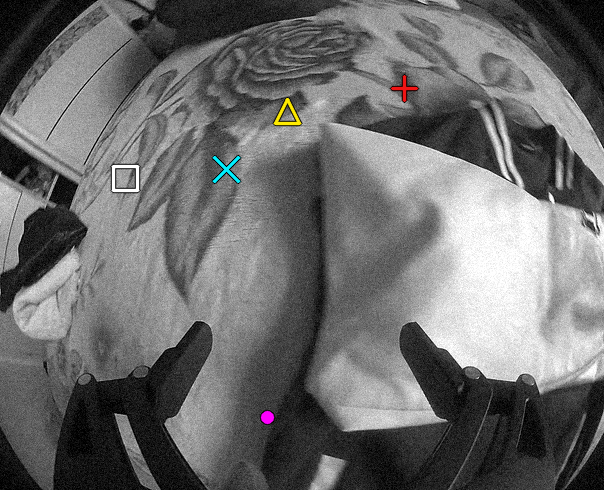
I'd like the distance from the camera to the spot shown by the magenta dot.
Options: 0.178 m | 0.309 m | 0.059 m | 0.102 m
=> 0.178 m
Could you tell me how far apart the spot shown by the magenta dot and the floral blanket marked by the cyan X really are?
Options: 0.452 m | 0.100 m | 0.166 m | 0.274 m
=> 0.274 m
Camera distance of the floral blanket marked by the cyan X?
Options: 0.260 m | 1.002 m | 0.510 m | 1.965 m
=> 0.260 m
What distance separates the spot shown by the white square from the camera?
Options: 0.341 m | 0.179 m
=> 0.341 m
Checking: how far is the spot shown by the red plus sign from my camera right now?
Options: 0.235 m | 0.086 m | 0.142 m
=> 0.235 m
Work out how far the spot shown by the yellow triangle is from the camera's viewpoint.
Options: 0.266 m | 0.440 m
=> 0.266 m
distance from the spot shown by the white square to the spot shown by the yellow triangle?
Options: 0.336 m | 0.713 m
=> 0.336 m
